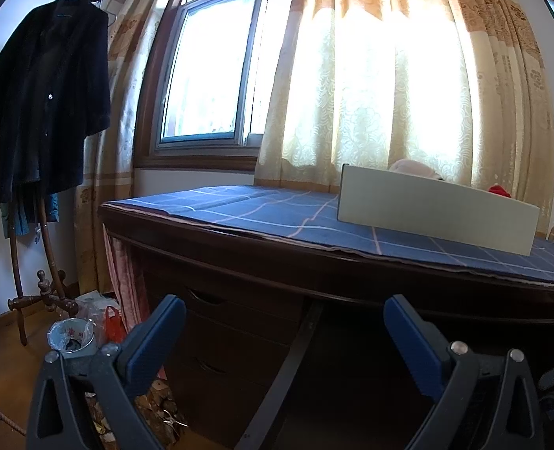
which farther the spot at pixel [134, 98] or the spot at pixel [358, 361]: The spot at pixel [134, 98].
camera-to-spot at pixel [196, 401] distance: 429 mm.
measured depth of the spot at pixel [378, 91]: 631 mm.
the spot at pixel [352, 214] distance to camera: 342 mm.
which nearer the spot at pixel [215, 329] or the spot at pixel [231, 199]: The spot at pixel [215, 329].
est. distance the spot at pixel [378, 91] to the spot at pixel [358, 361]: 750 mm.
distance from the spot at pixel [352, 214] to the spot at pixel [134, 98]: 1263 mm.
